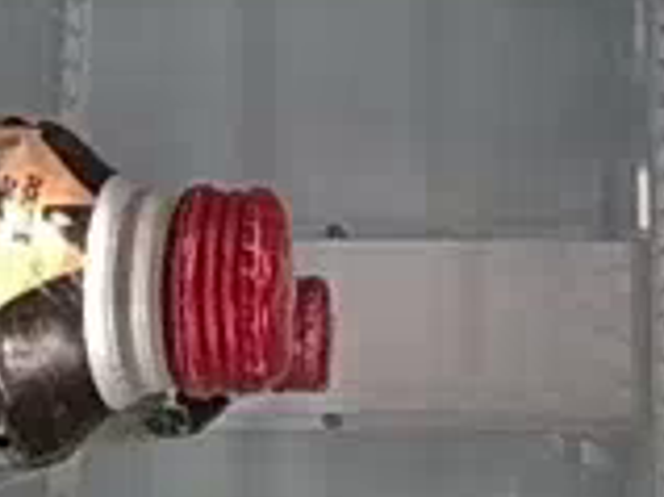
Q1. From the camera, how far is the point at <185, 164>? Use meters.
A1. about 0.459 m

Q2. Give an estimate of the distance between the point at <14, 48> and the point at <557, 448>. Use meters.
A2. about 0.314 m

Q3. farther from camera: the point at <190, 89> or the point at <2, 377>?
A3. the point at <190, 89>

